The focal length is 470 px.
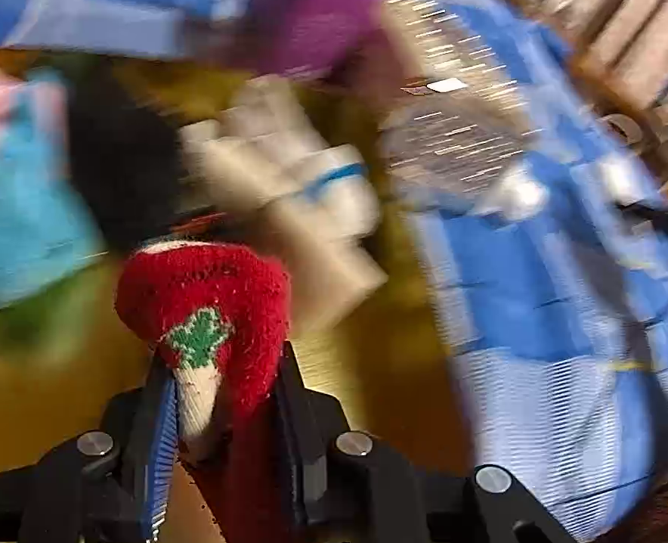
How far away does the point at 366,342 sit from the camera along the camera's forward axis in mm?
255

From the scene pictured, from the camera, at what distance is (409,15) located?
0.30 m

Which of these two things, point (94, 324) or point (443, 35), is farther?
point (443, 35)

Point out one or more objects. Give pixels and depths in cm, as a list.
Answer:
- red fuzzy sock (211, 308): 10.5 cm

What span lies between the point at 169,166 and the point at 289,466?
6.70 inches

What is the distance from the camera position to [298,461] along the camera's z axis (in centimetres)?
7.5

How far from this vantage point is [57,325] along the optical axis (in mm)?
185

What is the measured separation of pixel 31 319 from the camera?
18.0cm

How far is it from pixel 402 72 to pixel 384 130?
0.04 meters

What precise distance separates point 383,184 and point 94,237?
0.522 ft

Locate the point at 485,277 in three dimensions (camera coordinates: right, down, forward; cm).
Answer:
(11.1, 0.6, 32.7)

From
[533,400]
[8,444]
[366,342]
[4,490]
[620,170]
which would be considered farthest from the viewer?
[620,170]

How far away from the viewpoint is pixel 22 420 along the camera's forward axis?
6.15 inches

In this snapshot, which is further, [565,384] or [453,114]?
[565,384]

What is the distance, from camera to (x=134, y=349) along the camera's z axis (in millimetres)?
197

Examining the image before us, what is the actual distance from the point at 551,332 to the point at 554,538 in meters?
0.31

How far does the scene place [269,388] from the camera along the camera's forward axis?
99mm

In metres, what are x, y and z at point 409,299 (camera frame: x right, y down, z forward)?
(0.038, 0.014, 0.234)
